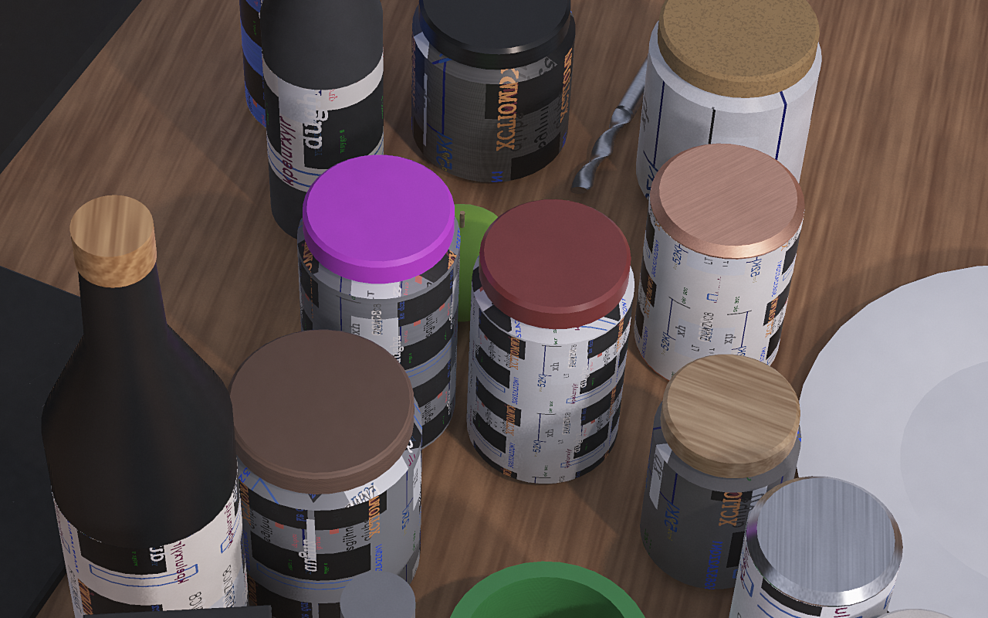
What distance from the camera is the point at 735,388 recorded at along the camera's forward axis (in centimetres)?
109.8

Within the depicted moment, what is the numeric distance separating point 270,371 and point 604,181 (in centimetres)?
30.6

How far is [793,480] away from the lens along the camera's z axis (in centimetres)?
104.7

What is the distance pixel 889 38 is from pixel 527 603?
0.456 m

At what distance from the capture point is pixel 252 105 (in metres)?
1.330

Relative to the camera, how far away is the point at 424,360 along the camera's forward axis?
3.738 feet

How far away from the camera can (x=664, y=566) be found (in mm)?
1147

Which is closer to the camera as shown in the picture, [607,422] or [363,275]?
[363,275]

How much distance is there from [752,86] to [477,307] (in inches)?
7.79

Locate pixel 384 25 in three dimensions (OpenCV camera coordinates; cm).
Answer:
(-6.2, -16.1, 139.0)

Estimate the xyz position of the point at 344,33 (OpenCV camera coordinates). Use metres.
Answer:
(-0.072, -0.132, 1.174)

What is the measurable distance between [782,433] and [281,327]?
0.291 m

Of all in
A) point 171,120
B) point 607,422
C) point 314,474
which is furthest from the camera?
point 171,120

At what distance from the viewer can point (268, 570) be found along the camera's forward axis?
1099mm

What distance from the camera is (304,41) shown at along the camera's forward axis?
1173 mm

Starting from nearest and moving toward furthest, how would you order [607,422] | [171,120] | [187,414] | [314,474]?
[187,414]
[314,474]
[607,422]
[171,120]

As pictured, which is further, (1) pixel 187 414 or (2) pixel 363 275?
(2) pixel 363 275

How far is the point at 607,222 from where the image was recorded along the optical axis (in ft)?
3.677

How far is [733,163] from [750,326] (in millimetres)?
80

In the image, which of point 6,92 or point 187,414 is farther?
point 6,92

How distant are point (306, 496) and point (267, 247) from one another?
258 mm

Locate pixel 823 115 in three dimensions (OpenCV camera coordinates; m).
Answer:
(0.182, -0.107, 1.355)

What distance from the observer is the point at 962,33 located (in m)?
1.401
